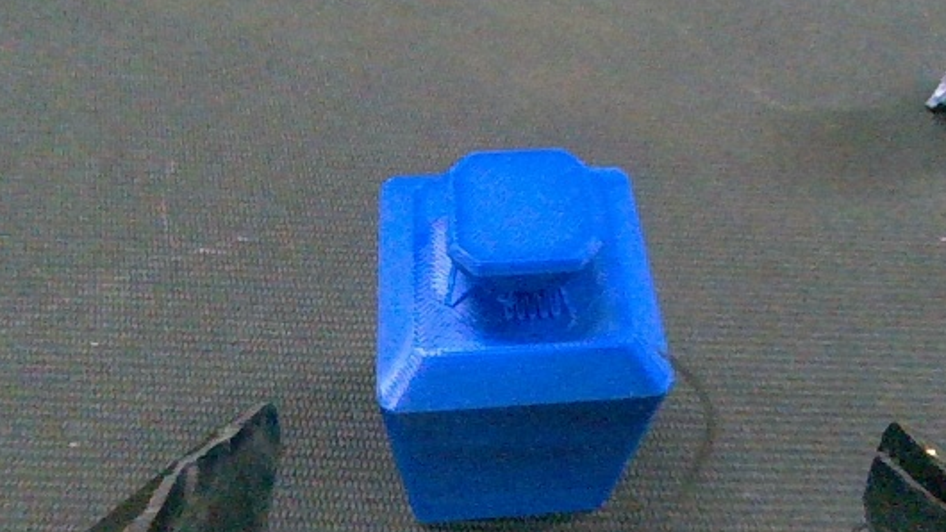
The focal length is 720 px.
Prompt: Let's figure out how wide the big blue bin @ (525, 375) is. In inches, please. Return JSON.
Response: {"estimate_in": 1.8}

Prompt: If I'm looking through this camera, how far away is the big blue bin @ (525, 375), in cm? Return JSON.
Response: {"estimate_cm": 11.3}

